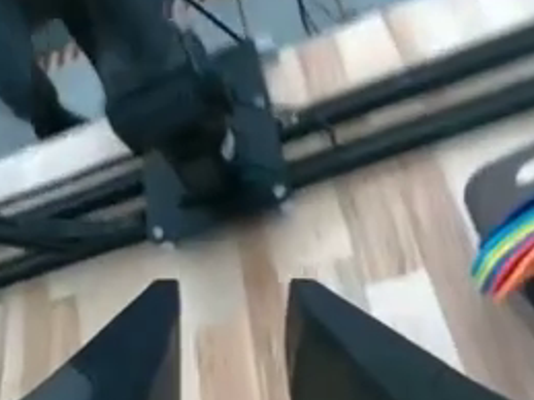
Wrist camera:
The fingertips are 329 mm off the table.
